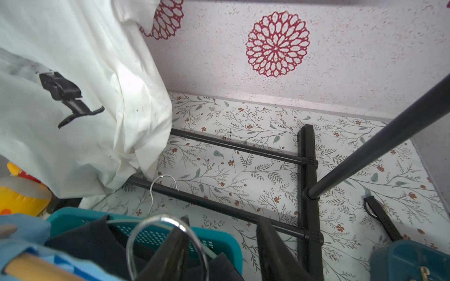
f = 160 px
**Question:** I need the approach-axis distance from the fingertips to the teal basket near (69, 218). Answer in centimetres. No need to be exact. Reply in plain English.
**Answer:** The teal basket near (69, 218) is 13 centimeters ahead.

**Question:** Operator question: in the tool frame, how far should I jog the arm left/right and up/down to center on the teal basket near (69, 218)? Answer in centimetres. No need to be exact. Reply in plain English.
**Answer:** Move the gripper 28 centimeters left and 16 centimeters down.

